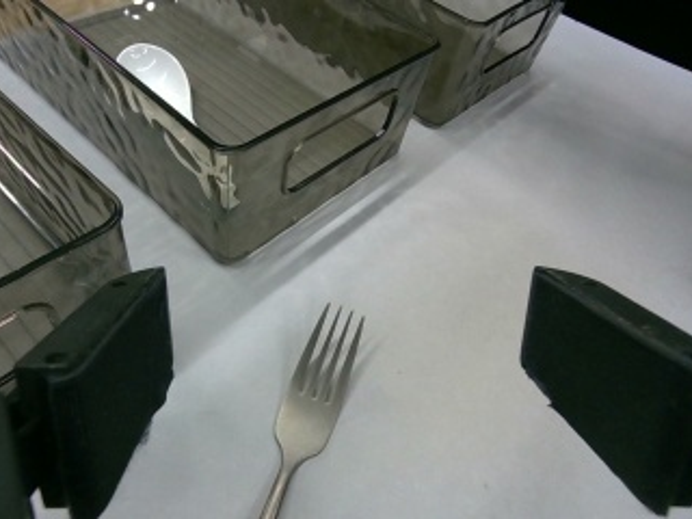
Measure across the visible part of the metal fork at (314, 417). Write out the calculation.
Actual size ≈ 2.3 cm
Edge pixels: (282, 404), (334, 426)
Size in the image = √((334 − 282)² + (426 − 404)²) = 56 px
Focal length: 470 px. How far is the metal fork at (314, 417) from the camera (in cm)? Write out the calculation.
Distance = focal length × actual size / size in the image = 470 × 2.3 / 56 = 19.3 cm
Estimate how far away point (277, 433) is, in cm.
19.0
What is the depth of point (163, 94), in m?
0.291
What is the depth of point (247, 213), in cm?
21.3
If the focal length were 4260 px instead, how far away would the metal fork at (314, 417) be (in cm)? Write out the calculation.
Distance = focal length × actual size / size in the image = 4260 × 2.3 / 56 = 175.0 cm
